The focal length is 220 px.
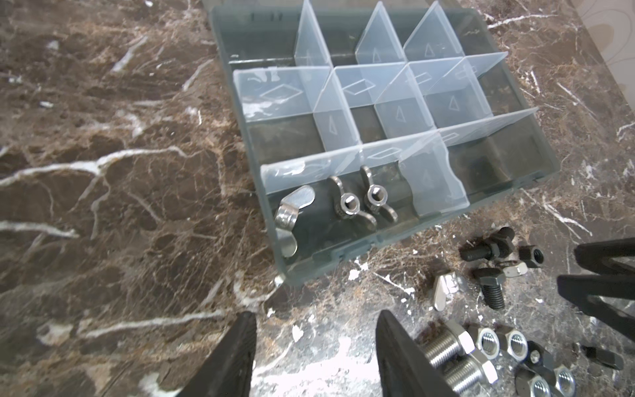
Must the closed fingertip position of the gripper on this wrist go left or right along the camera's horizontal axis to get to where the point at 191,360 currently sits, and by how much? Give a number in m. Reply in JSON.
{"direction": "left", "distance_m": 0.083}

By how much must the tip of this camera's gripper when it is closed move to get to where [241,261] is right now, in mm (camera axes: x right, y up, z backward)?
(-56, 4, -78)

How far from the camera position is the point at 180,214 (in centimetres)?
17.0

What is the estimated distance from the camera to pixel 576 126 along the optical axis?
344 millimetres

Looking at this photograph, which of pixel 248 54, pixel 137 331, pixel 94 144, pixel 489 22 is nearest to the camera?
pixel 137 331

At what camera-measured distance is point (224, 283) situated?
16.6 centimetres

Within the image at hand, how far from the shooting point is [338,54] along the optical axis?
9.65 inches

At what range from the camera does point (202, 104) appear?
19.6 centimetres

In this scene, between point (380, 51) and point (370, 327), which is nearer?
point (370, 327)

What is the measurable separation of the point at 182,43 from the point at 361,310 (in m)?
0.276

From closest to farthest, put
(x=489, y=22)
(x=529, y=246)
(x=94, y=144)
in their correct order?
1. (x=94, y=144)
2. (x=529, y=246)
3. (x=489, y=22)

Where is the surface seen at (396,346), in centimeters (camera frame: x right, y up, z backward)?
(2.7, -4.6, -7.4)

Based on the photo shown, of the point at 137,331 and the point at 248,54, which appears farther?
the point at 248,54

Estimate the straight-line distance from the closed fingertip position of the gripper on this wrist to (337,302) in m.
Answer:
0.096

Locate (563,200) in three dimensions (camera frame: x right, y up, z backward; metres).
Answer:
(0.327, -0.004, -0.292)

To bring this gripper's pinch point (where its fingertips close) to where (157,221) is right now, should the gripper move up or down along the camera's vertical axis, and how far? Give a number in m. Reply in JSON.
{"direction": "up", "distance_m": 0.034}

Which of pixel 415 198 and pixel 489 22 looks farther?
pixel 489 22

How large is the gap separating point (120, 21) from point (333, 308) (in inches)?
11.69

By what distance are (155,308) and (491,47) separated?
0.399 metres

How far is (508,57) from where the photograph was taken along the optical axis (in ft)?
1.126

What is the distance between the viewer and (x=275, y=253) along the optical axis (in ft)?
0.445

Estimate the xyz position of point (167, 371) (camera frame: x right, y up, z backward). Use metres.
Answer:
(-0.096, -0.106, -0.145)

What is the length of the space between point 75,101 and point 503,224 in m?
0.419

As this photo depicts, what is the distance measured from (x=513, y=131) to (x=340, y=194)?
0.226 meters

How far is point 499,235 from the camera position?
22.7 centimetres

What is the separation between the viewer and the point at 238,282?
16.8 cm

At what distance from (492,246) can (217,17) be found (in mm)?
307
